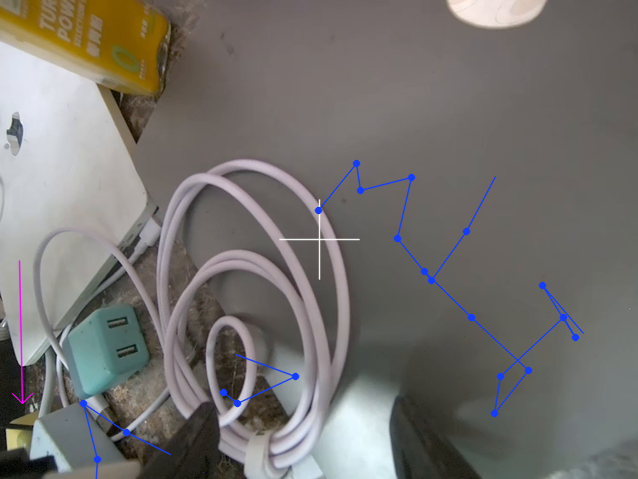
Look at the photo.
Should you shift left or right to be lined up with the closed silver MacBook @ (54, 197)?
Left, I think.
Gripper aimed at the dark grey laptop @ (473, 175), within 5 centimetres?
No.
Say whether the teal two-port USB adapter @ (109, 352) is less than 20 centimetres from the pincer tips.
Yes.
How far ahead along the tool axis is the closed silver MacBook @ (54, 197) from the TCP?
14.1 centimetres or so.
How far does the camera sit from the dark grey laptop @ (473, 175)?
8.7 centimetres, roughly.
